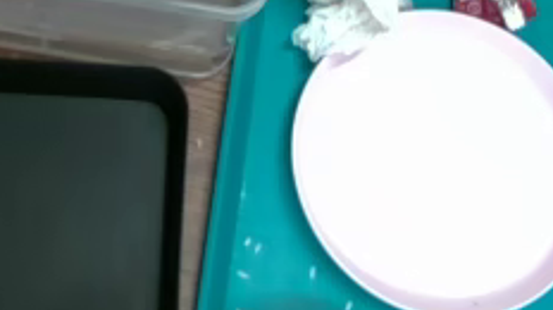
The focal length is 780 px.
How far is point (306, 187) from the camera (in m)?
0.457
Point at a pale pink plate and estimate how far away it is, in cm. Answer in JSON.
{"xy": [442, 144], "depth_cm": 48.1}
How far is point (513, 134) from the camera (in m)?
0.487
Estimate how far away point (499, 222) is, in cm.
46.8
